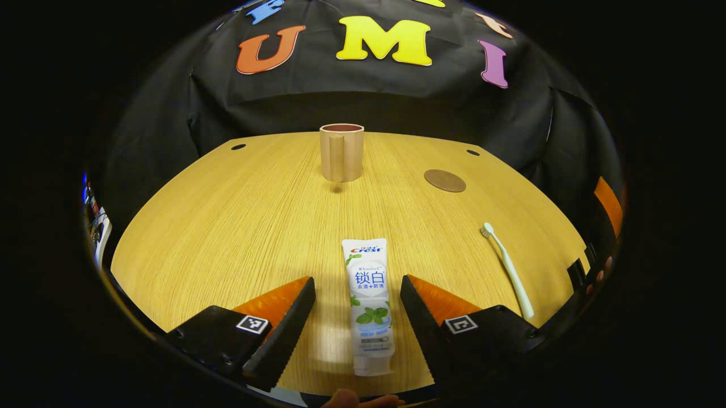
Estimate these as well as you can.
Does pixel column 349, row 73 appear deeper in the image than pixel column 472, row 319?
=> yes
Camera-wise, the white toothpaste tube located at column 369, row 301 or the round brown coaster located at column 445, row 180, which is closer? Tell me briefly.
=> Should be the white toothpaste tube.
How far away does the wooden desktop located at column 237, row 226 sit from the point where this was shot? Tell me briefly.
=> Close to 21.0 centimetres.
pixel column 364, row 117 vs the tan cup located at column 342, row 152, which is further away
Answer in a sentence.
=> It would be pixel column 364, row 117.
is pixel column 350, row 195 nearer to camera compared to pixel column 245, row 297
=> no
